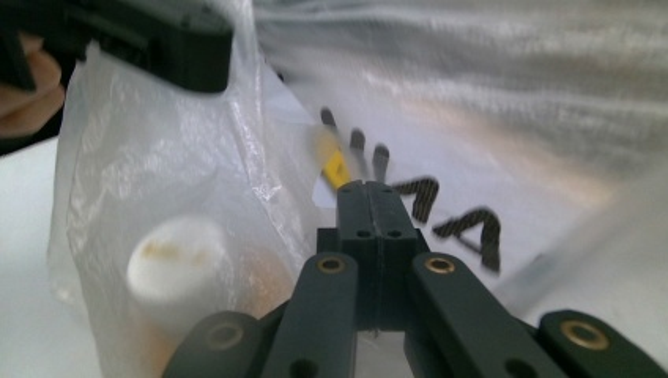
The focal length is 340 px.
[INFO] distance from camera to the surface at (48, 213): 33.3 cm.
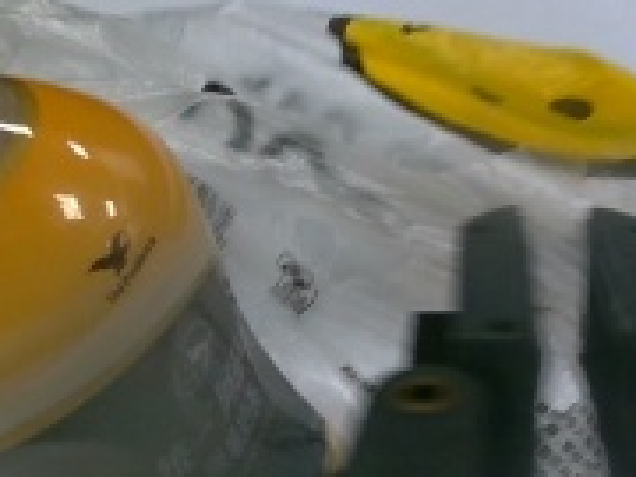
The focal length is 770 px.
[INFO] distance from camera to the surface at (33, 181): 10.6 cm.
